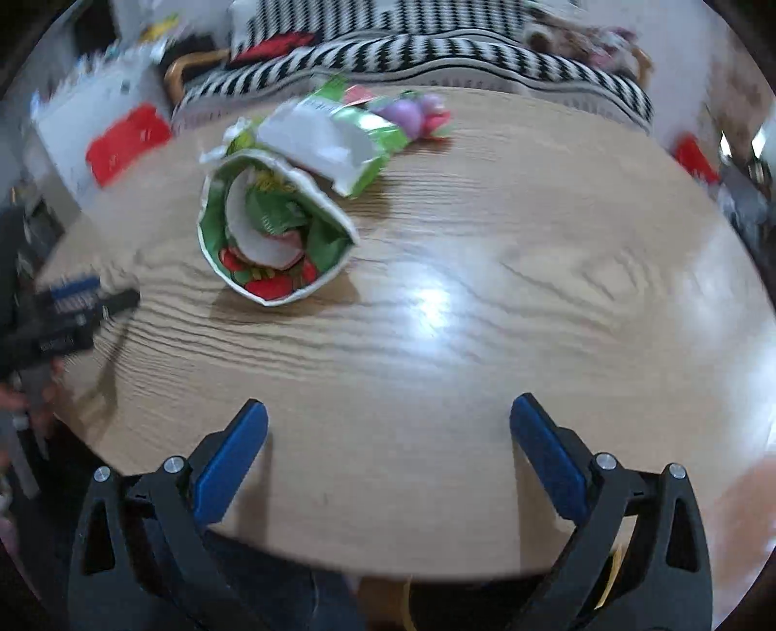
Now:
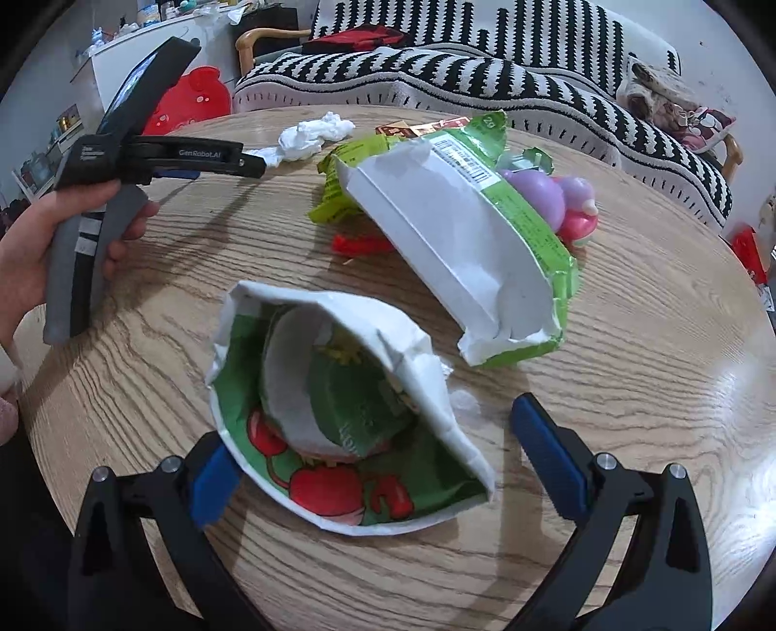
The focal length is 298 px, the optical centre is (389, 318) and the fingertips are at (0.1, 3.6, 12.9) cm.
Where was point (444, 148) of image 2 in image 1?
[311, 101]
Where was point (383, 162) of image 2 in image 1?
[274, 117]
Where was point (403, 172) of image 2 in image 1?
[284, 117]
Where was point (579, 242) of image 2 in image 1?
[439, 133]
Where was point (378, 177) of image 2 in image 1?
[272, 125]
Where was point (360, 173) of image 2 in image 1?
[263, 127]
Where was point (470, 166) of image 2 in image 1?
[327, 105]
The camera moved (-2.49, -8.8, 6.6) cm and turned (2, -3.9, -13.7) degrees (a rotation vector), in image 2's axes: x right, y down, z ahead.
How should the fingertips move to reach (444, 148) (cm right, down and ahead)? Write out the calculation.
In image 1: (311, 101)
Lens distortion: too large to triangulate
Depth ≈ 12.3 cm
Right of the camera ≈ 2.6 cm
Down from the camera ≈ -8.1 cm
Offset = (right, down, depth) - fingertips = (2.6, -8.1, 12.3) - (0.1, 3.6, 12.9) = (2.5, -11.7, -0.6) cm
Between the fingers? no
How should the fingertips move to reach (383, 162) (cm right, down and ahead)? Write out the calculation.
In image 1: (274, 117)
Lens distortion: too large to triangulate
Depth ≈ 11.7 cm
Right of the camera ≈ -0.2 cm
Down from the camera ≈ -6.8 cm
Offset = (right, down, depth) - fingertips = (-0.2, -6.8, 11.7) - (0.1, 3.6, 12.9) = (-0.3, -10.4, -1.2) cm
Between the fingers? no
